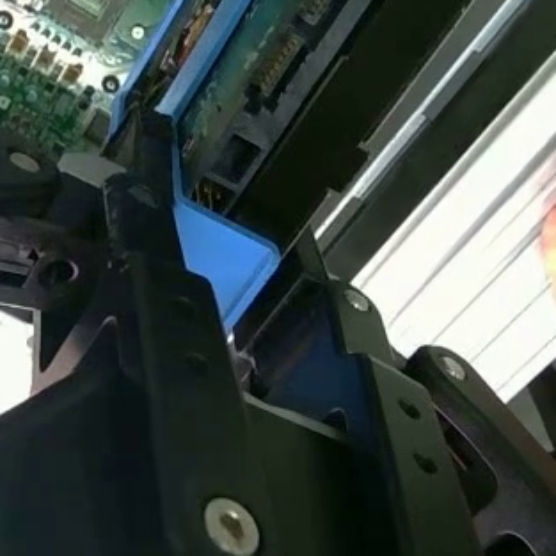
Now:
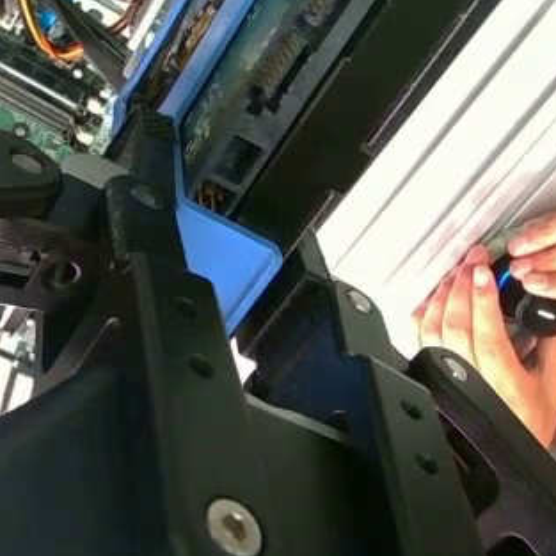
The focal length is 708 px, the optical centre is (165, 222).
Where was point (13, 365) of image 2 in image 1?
hidden
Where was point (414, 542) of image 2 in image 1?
on the gripper
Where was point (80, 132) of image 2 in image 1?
out of view
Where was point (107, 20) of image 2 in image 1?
out of view
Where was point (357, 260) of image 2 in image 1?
[504, 145]
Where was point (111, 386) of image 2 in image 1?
on the gripper
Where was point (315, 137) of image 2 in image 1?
moved
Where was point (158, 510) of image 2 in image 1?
on the gripper
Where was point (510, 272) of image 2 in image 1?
out of view
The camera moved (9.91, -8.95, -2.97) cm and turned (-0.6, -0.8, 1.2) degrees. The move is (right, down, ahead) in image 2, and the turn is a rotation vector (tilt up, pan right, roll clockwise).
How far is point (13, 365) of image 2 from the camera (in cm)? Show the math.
Same point in image 1: hidden, so can't triangulate
Depth by eye: about 51.6 cm
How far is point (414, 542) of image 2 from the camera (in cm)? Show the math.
Same point in image 1: it moves with the camera, so can't triangulate
Depth by eye: about 7.2 cm
